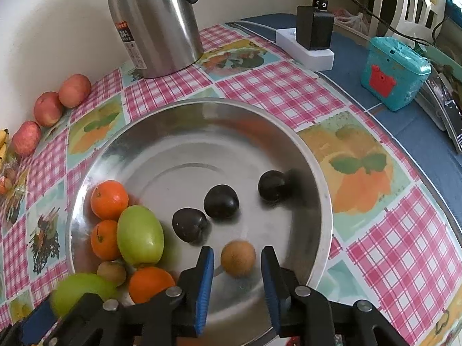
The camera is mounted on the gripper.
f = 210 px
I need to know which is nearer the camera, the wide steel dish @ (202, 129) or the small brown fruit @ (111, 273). small brown fruit
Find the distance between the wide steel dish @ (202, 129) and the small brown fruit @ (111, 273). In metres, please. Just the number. 0.165
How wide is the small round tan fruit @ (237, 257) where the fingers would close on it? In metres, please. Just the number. 0.025
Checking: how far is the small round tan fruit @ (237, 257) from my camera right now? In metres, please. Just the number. 0.139
